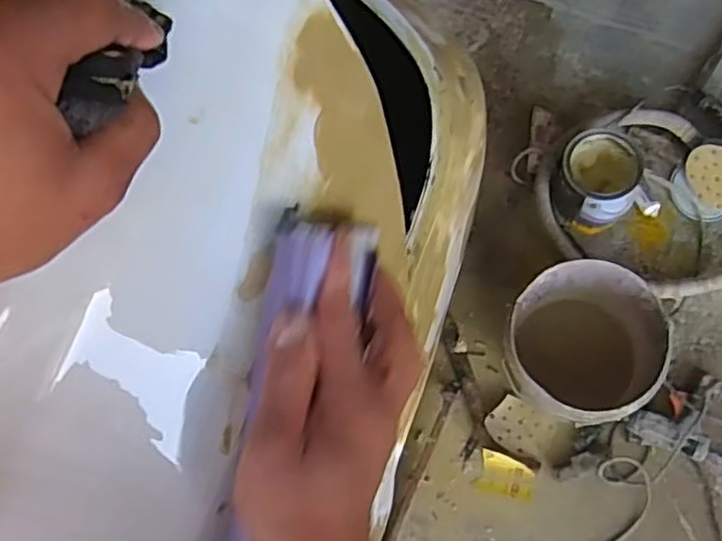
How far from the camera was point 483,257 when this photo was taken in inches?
56.54

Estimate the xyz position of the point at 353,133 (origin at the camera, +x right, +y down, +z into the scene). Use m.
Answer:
(-0.002, -0.080, 0.417)

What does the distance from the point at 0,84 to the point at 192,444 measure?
20.2cm

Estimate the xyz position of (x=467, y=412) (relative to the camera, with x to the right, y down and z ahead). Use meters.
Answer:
(0.208, 0.273, 1.308)

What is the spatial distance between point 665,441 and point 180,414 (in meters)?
1.080

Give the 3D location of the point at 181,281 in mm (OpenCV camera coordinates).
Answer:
(-89, 6, 365)

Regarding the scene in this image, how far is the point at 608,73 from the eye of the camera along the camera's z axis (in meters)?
1.541

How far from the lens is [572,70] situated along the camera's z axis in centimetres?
153.0

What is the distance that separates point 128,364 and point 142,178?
9.0 cm

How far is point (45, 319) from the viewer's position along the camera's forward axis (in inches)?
13.13

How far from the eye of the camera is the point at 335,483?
0.347m

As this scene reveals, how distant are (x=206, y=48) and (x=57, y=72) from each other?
0.103 m

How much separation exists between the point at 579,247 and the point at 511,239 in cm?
14.1

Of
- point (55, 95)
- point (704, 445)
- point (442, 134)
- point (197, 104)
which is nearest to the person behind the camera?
point (55, 95)

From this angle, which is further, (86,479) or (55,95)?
(86,479)

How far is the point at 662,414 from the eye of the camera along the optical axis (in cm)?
121.9

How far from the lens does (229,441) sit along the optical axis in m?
0.389

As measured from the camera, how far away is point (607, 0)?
1.585 meters

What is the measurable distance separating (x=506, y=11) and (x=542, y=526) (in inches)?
44.30

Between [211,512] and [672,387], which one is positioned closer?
[211,512]

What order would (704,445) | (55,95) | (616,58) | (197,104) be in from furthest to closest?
(616,58), (704,445), (197,104), (55,95)

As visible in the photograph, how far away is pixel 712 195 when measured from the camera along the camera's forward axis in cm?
135.0

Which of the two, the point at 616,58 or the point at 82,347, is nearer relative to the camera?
the point at 82,347
